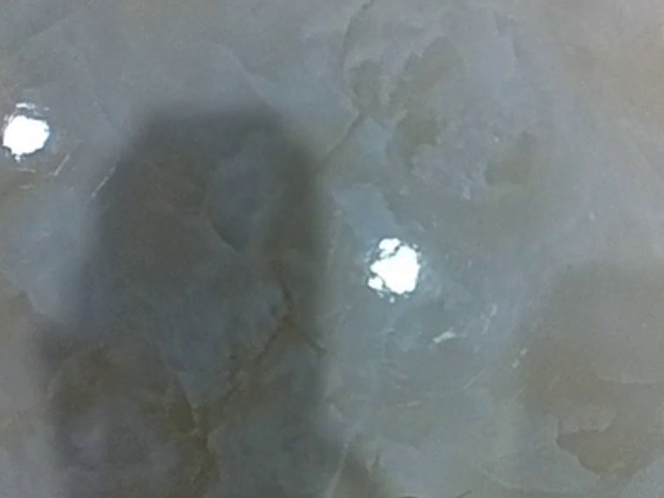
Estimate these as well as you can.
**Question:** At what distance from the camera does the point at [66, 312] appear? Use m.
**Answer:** 0.095 metres

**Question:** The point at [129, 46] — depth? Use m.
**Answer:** 0.096 metres

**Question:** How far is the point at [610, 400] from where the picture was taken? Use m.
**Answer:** 0.098 metres

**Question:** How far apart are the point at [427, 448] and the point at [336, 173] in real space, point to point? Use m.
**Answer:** 0.050 metres

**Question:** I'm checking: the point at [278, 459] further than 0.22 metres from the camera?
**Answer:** no

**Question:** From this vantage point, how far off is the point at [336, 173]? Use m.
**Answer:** 0.097 metres

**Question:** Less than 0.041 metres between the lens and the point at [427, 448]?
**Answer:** no

